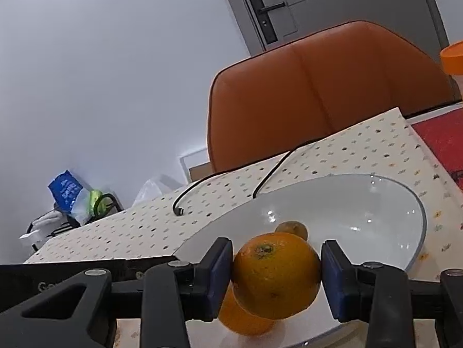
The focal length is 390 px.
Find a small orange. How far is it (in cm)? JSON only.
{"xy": [274, 271], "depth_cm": 11.9}
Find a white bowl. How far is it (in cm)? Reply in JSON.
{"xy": [375, 218], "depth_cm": 28.6}
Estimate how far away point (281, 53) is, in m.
0.762
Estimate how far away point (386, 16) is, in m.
1.605
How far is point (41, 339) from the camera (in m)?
0.054
